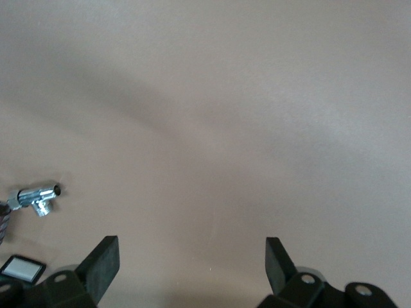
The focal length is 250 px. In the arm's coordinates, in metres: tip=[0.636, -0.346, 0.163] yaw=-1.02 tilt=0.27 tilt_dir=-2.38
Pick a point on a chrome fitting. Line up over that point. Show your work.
Chrome fitting: pixel (37, 197)
Going straight down, the gripper lands at: (192, 160)
Error right in the image ≈ -0.196 m
Error up in the image ≈ -0.037 m
Image right, in the arm's axes = (cos(yaw), sin(yaw)) = (cos(-1.02), sin(-1.02)) = (0.523, -0.852)
Image up, in the arm's axes = (-sin(yaw), cos(yaw)) = (0.852, 0.523)
Move = error right × image right + error up × image up = -0.196 × (0.523, -0.852) + (-0.037) × (0.852, 0.523) = (-0.134, 0.148) m
Target = tip + move = (0.636, -0.346) + (-0.134, 0.148) = (0.502, -0.198) m
Length of the move = √((-0.134)² + 0.148²) = 0.200 m
Already lined up (within 0.02 m)? 0.200 ≥ 0.02, so no
